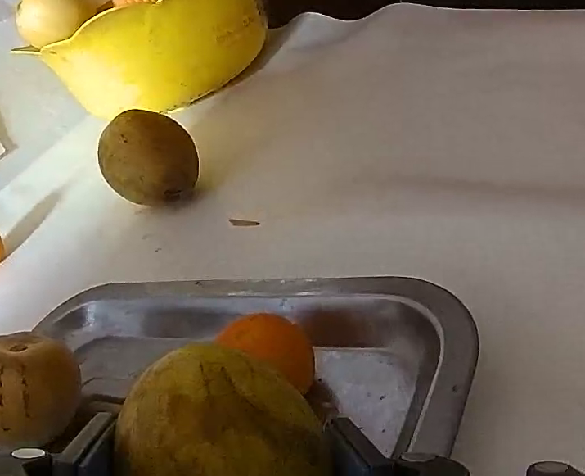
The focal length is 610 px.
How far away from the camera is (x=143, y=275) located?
11.38 inches

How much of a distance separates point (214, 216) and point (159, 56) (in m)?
0.15

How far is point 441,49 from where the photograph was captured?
377mm

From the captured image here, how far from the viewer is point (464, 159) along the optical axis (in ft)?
0.89

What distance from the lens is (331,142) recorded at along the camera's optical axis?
12.95 inches

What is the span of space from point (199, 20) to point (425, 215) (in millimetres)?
237

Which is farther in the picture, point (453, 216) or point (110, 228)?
point (110, 228)

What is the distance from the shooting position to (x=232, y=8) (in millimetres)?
415

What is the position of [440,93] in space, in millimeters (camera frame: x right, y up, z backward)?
(84, 81, -331)

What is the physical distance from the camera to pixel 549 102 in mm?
286

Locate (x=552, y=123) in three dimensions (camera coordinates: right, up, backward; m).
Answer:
(0.125, 0.056, -0.271)

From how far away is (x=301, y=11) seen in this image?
56.8 centimetres

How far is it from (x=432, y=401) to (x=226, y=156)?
0.24 meters

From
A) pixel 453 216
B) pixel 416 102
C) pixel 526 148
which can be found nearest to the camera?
pixel 453 216

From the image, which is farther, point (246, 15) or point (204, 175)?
point (246, 15)

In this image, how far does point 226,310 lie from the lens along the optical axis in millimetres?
223

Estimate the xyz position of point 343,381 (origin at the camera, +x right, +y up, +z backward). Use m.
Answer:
(0.016, -0.044, -0.187)

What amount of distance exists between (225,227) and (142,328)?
7.4 cm

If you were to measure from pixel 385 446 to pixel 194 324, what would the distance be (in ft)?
0.32

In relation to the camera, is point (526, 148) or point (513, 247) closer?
point (513, 247)

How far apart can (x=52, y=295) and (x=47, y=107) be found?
26.8cm

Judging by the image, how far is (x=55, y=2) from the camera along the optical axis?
36.7 centimetres

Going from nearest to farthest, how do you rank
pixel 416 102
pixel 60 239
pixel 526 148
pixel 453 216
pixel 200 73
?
pixel 453 216
pixel 526 148
pixel 416 102
pixel 60 239
pixel 200 73
